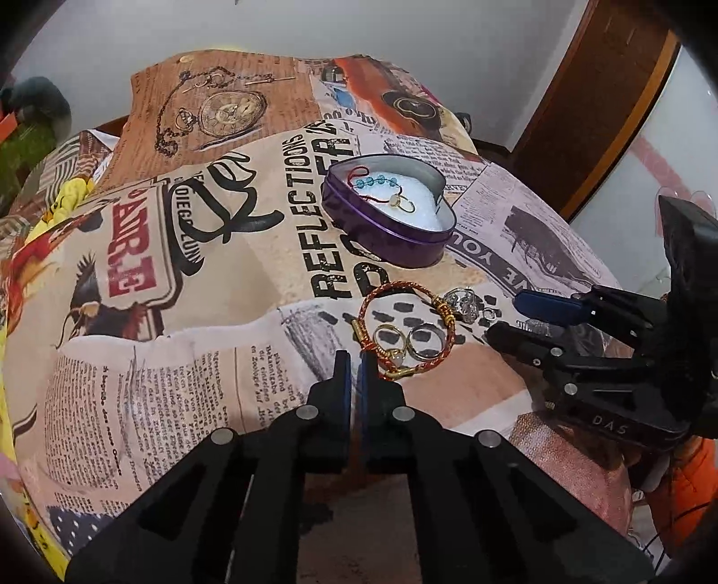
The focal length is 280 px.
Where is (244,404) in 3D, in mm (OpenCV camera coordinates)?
(-51, 51, 108)

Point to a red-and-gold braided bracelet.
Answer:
(406, 332)

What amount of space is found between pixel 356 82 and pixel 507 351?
711 millimetres

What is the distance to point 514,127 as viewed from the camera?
169.6 centimetres

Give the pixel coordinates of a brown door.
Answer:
(597,103)

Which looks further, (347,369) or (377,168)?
(377,168)

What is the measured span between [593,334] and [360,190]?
231 millimetres

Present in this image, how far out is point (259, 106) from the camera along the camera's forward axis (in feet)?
1.295

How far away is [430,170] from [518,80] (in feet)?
6.662

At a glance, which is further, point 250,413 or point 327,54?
point 327,54

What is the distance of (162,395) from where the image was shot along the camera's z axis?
0.106 meters

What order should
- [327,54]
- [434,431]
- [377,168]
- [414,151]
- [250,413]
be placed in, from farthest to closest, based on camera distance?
[327,54] > [414,151] > [377,168] > [250,413] > [434,431]

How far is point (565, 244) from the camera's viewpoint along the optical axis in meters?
0.255

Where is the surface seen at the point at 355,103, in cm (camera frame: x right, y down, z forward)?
(-1.0, -40.0, 49.6)

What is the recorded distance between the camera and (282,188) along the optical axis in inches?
8.12

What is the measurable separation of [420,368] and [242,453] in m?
0.098

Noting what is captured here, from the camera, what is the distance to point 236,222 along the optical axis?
0.591 ft

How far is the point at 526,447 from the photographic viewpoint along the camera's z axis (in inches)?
3.95

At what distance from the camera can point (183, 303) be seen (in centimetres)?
15.3

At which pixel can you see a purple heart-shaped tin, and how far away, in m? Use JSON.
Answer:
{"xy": [395, 245], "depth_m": 0.180}
